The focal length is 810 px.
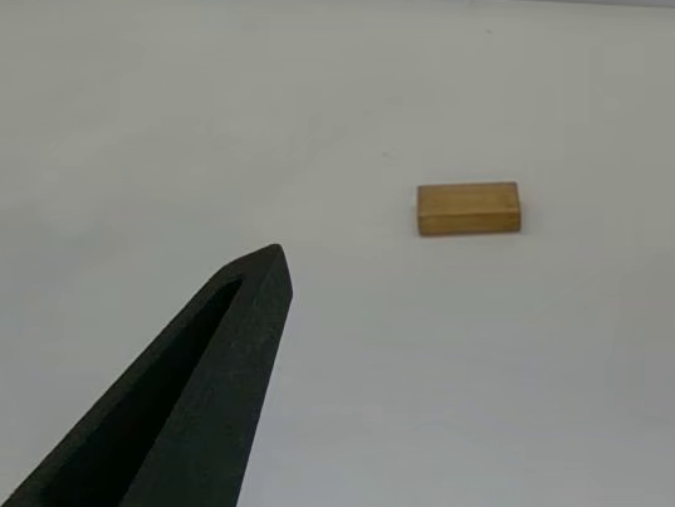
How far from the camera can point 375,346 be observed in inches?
15.70

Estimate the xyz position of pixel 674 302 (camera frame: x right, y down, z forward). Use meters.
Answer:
(0.170, 0.024, 0.389)

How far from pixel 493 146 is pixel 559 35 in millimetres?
159

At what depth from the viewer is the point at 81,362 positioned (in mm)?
420

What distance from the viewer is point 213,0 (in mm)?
721

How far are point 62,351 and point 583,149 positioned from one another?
31.4cm

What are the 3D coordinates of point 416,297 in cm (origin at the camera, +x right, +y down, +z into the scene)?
(4.2, 2.3, 42.0)

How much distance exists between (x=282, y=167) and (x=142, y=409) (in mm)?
430

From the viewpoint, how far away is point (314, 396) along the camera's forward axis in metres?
0.380

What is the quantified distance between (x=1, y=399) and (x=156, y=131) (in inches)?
8.72

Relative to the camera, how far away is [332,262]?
450 mm

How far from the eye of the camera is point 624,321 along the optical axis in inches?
15.12

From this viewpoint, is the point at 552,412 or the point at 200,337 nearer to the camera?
the point at 200,337

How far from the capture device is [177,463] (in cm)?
8.9

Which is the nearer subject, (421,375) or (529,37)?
(421,375)

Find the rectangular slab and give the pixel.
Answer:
(470, 208)

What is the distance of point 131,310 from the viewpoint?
0.443 m

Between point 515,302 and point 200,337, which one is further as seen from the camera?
point 515,302
